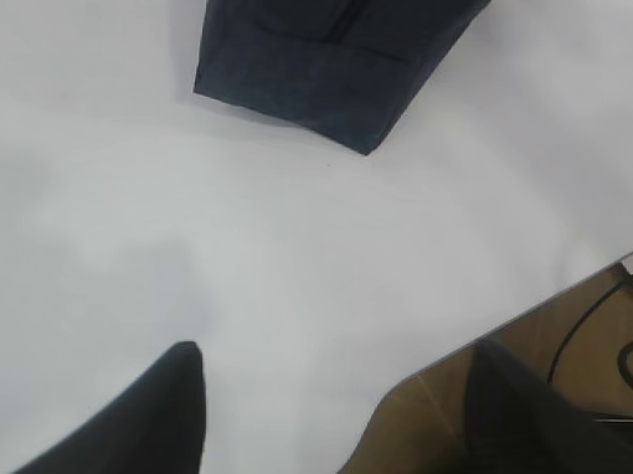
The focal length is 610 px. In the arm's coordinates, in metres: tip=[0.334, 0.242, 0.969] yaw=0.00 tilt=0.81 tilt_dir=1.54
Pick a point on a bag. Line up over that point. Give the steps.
Bag: pixel (325, 37)
Spot straight below the gripper: (315, 463)
Error right in the picture: about 0.001 m
Error up in the picture: about 0.192 m
Picture right, in the arm's axes = (cos(yaw), sin(yaw)) = (cos(0.00), sin(0.00)) = (1.000, 0.000)
Picture up, in the arm's axes = (-sin(yaw), cos(yaw)) = (0.000, 1.000)
Move = error right * picture right + error up * picture up = 0.001 * (1.000, 0.000) + 0.192 * (0.000, 1.000) = (0.001, 0.192) m
New position = tip + move = (0.334, 0.242) + (0.001, 0.192) = (0.335, 0.434) m
Length of the move = sqrt(0.001^2 + 0.192^2) = 0.192 m
Lined up to begin with (within 0.02 m)? 0.192 >= 0.02, so no
